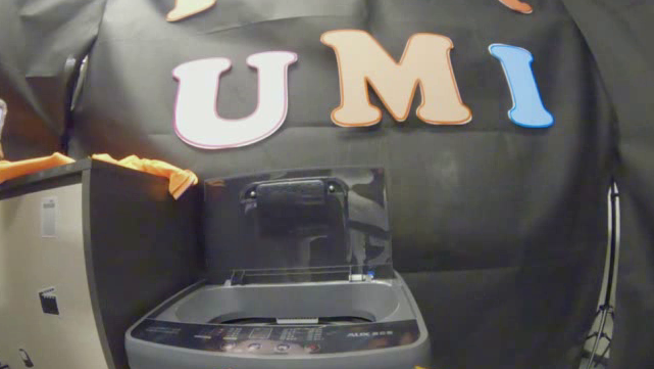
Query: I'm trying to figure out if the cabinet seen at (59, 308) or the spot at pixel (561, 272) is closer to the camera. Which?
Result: the cabinet seen at (59, 308)
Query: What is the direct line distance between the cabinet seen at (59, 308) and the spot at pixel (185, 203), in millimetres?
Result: 340 millimetres
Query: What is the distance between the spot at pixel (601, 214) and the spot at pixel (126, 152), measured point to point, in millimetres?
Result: 1253 millimetres
